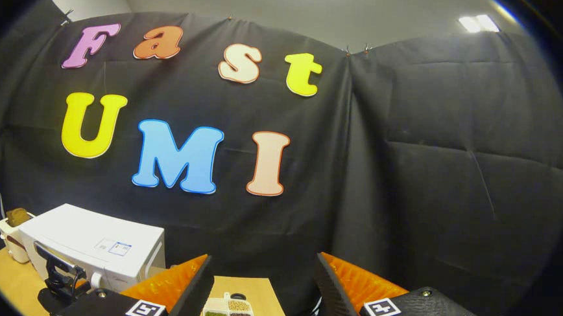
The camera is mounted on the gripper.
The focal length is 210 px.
The spot at pixel (355, 191) vs the spot at pixel (336, 311): how much deeper into the scene is the first? Don't use digits.
seventy-one centimetres
The spot at pixel (165, 250) vs the spot at pixel (431, 147): how much deeper into the scene is the first? Don't use digits.
sixteen centimetres
The spot at pixel (378, 34) vs the spot at pixel (298, 267): how much deeper into the scene is the first? Don't use digits.
thirty-seven centimetres
Give the depth of the spot at pixel (203, 28) relative to the camera. Don't use digits.
seventy-nine centimetres
